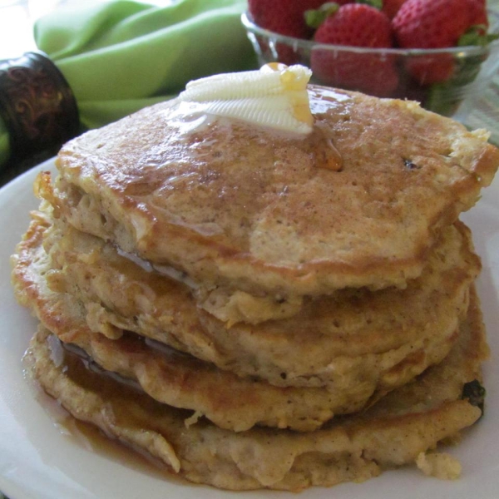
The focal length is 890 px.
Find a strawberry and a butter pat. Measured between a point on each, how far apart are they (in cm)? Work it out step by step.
Strawberry: at (355, 61), depth ~ 33.7 cm
Butter pat: at (257, 96), depth ~ 24.7 cm
Gap in the image plane ~ 4.8 cm
Depth gap = 33.7 - 24.7 = 9.0 cm
Straight-line distance = sqrt(gap in the image plane**2 + depth gap**2) = sqrt(4.8**2 + 9.0**2) = 10.2 cm
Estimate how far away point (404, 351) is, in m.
0.225
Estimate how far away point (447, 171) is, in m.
0.241
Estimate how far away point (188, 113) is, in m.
0.252
